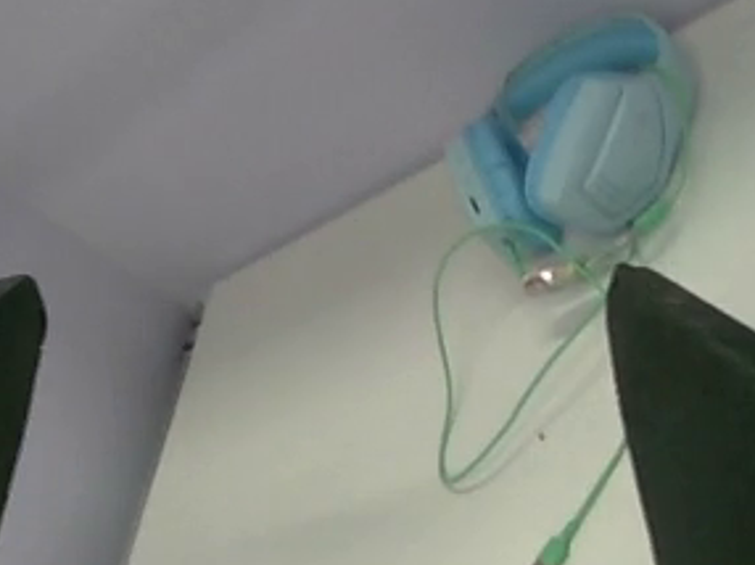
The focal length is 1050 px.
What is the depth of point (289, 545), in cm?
78.0
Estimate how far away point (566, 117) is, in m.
0.69
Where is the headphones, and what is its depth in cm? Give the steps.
Location: (574, 154)
Edges: (457, 188), (691, 100)
Apparent size = √((691 - 457)² + (188 - 100)²) = 250 px
Actual size ≈ 17.0 cm
Distance = focal length × actual size / apparent size = 1050 × 17.0 / 250 = 71.4 cm
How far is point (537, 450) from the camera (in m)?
0.66
